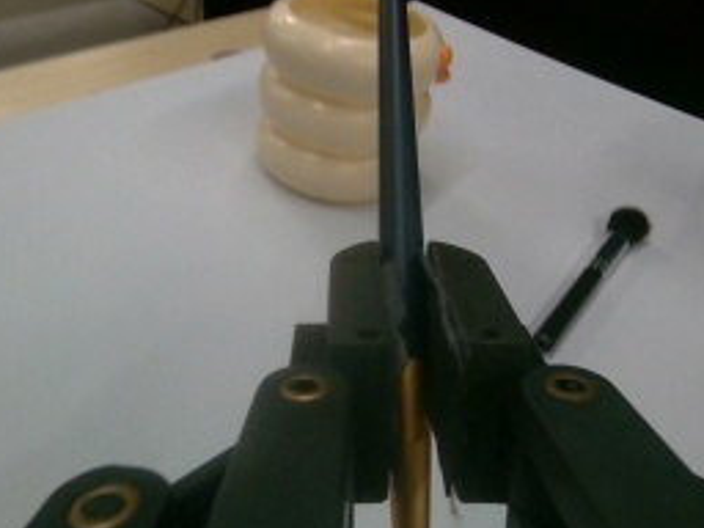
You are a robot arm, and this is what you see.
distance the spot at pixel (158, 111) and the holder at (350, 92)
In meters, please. 0.163 meters
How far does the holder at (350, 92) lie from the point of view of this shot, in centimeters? 30.6 centimeters
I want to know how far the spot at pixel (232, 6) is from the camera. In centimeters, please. 146.2 centimeters
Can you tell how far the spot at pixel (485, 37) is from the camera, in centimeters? 61.6 centimeters
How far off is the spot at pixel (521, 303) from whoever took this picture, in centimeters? 31.9 centimeters
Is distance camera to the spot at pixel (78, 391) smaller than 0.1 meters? no
